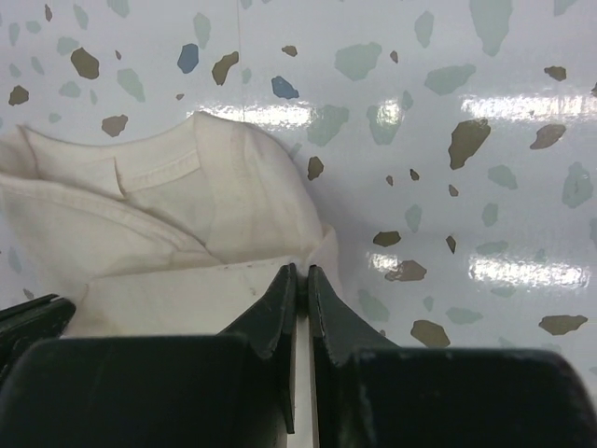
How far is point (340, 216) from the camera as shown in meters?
0.19

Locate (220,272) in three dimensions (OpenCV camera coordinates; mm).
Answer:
(-48, 24, 208)

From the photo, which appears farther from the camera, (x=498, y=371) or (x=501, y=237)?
(x=501, y=237)

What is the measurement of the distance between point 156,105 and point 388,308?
0.17 metres

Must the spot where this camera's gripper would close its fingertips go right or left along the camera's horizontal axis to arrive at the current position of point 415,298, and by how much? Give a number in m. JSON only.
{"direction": "right", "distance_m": 0.060}

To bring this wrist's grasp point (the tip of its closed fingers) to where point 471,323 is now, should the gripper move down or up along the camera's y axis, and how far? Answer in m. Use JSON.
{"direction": "down", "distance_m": 0.031}

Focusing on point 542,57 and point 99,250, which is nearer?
point 542,57

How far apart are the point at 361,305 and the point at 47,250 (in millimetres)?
214

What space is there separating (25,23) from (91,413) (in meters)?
0.28

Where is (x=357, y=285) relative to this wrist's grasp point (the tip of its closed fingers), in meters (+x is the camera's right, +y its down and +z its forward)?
(0.030, 0.013, 0.053)

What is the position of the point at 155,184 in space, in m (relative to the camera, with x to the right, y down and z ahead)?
(-0.089, -0.027, 0.217)

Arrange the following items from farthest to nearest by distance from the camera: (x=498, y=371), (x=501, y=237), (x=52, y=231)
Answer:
1. (x=52, y=231)
2. (x=501, y=237)
3. (x=498, y=371)

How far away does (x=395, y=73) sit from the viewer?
0.17 m

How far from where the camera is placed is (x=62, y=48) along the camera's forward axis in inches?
8.51

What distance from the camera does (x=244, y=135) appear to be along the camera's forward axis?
0.19 meters

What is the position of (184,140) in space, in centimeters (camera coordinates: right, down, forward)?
(-6.9, -5.0, 20.7)

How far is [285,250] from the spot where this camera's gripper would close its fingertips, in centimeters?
5.7

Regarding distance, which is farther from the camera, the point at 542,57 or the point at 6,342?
the point at 6,342

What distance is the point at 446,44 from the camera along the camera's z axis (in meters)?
0.16

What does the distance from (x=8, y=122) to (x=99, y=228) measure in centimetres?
10.0

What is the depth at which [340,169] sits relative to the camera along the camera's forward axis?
0.614 ft

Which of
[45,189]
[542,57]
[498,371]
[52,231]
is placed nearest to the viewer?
[498,371]

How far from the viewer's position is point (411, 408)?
0.098 feet

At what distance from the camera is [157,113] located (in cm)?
20.9

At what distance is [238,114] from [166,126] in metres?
0.05

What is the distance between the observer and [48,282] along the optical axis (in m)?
0.26

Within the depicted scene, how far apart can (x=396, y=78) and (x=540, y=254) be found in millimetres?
106
